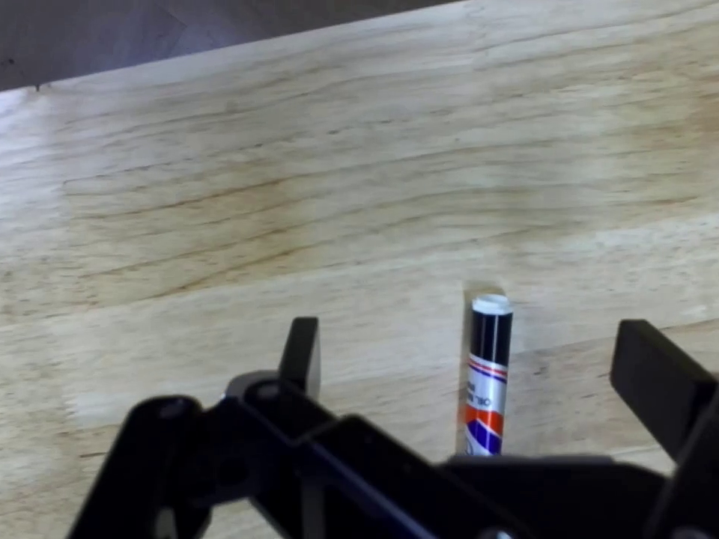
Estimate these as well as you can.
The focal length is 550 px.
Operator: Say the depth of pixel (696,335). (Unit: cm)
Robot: 22.5
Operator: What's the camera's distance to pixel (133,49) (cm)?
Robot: 85.4
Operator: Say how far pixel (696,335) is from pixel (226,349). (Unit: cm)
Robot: 19.4
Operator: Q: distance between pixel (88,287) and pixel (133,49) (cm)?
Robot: 75.9
